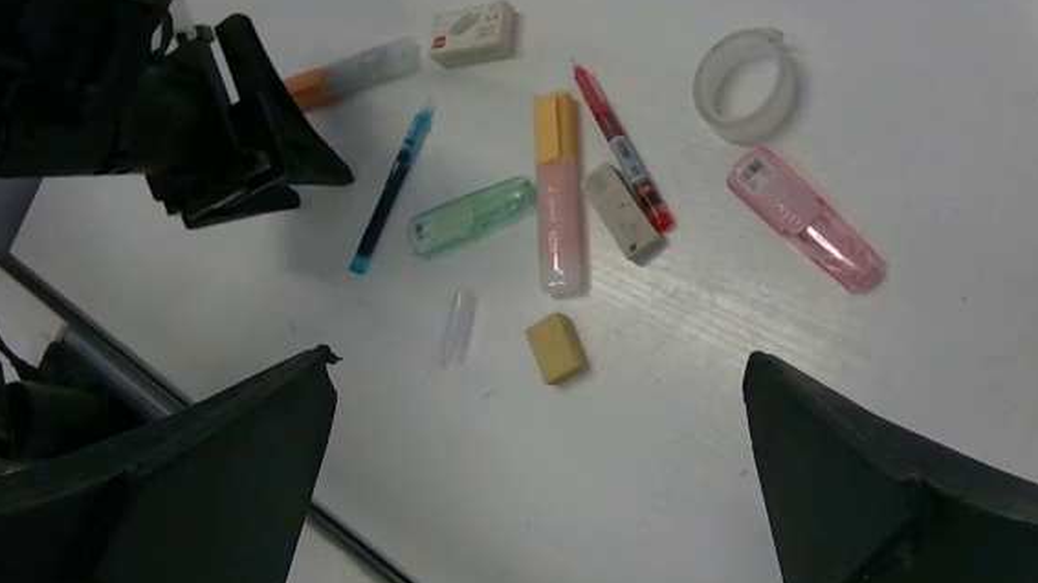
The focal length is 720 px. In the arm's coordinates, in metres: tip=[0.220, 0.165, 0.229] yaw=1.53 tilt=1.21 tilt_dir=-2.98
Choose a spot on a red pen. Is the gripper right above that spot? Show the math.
Red pen: at (644, 189)
Going straight down, the gripper lands at: (769, 438)
Gap right in the image ≈ -0.052 m
Gap up in the image ≈ 0.128 m
Image right, in the arm's axes = (cos(yaw), sin(yaw)) = (cos(1.53), sin(1.53)) = (0.041, 0.999)
Image up, in the arm's axes = (-sin(yaw), cos(yaw)) = (-0.999, 0.041)
Move = gap right * image right + gap up * image up = -0.052 * (0.041, 0.999) + 0.128 * (-0.999, 0.041) = (-0.130, -0.047) m
Goal = tip + move = (0.220, 0.165) + (-0.130, -0.047) = (0.090, 0.118) m
Distance to move = sqrt((-0.130)^2 + (-0.047)^2) = 0.138 m
Lined up (within 0.02 m)? 0.138 >= 0.02, so no
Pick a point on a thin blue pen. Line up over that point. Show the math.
Thin blue pen: at (420, 127)
Going straight down, the gripper lands at: (769, 438)
Gap right in the image ≈ -0.204 m
Gap up in the image ≈ 0.201 m
Image right, in the arm's axes = (cos(yaw), sin(yaw)) = (cos(1.53), sin(1.53)) = (0.041, 0.999)
Image up, in the arm's axes = (-sin(yaw), cos(yaw)) = (-0.999, 0.041)
Move = gap right * image right + gap up * image up = -0.204 * (0.041, 0.999) + 0.201 * (-0.999, 0.041) = (-0.209, -0.196) m
Goal = tip + move = (0.220, 0.165) + (-0.209, -0.196) = (0.011, -0.031) m
Distance to move = sqrt((-0.209)^2 + (-0.196)^2) = 0.287 m
Already lined up (within 0.02 m)? 0.287 >= 0.02, so no
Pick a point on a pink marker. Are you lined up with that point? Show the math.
Pink marker: at (761, 180)
Going straight down, the gripper lands at: (769, 438)
Gap right in the image ≈ 0.009 m
Gap up in the image ≈ 0.120 m
Image right, in the arm's axes = (cos(yaw), sin(yaw)) = (cos(1.53), sin(1.53)) = (0.041, 0.999)
Image up, in the arm's axes = (-sin(yaw), cos(yaw)) = (-0.999, 0.041)
Move = gap right * image right + gap up * image up = 0.009 * (0.041, 0.999) + 0.120 * (-0.999, 0.041) = (-0.120, 0.014) m
Goal = tip + move = (0.220, 0.165) + (-0.120, 0.014) = (0.100, 0.179) m
Distance to move = sqrt((-0.120)^2 + 0.014^2) = 0.121 m
Lined up (within 0.02 m)? 0.121 >= 0.02, so no
